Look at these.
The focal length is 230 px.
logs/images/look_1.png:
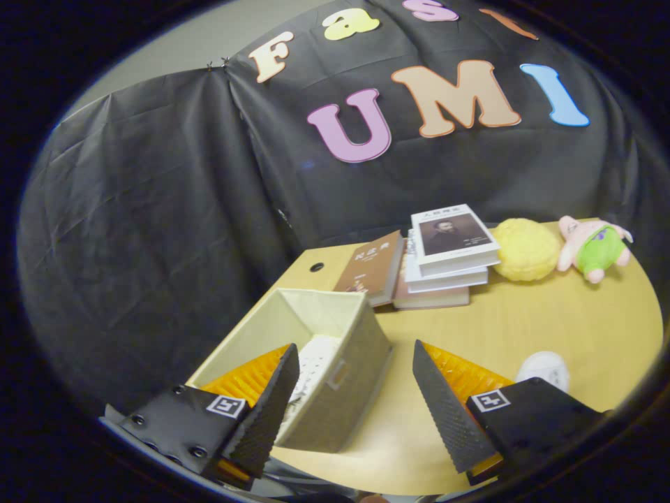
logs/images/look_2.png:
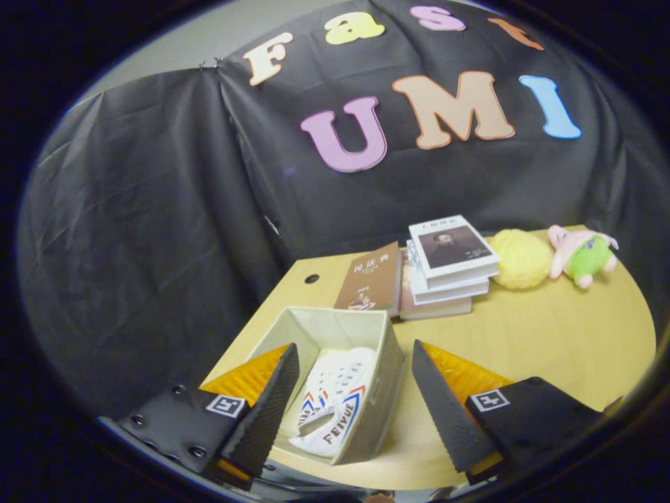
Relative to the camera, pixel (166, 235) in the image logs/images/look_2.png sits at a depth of 69.1 centimeters.
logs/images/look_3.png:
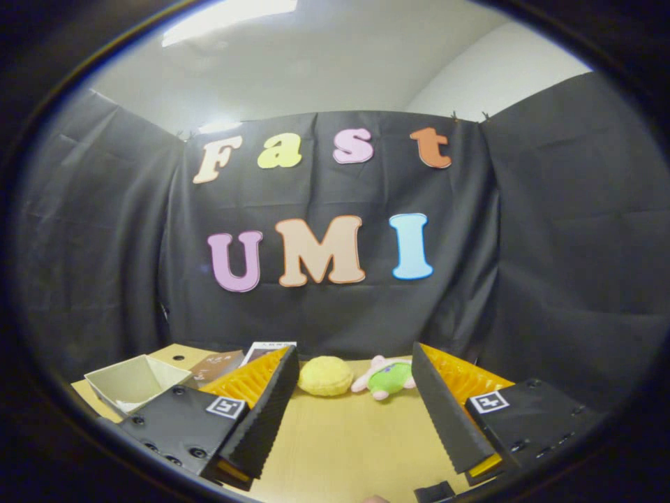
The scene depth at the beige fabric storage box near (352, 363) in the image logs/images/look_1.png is 25.8 centimeters.
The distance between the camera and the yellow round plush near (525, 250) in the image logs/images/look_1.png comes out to 34.1 centimeters.
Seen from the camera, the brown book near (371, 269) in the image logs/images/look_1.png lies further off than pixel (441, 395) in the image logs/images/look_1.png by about 47.6 centimeters.
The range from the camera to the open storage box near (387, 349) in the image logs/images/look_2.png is 28.7 centimeters.
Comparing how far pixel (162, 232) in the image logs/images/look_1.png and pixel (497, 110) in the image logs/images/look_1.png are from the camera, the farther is pixel (162, 232) in the image logs/images/look_1.png.
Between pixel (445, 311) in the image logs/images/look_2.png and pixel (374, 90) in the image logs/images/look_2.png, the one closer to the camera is pixel (445, 311) in the image logs/images/look_2.png.
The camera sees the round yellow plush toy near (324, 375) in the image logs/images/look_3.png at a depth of 55.2 centimeters.
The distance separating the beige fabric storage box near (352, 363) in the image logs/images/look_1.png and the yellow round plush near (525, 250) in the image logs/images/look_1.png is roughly 40.4 centimeters.
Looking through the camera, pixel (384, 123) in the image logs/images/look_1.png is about 71.8 centimeters away.
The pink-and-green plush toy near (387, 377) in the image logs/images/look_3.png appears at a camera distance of 51.8 centimeters.
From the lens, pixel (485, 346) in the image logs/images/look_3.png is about 90.0 centimeters away.
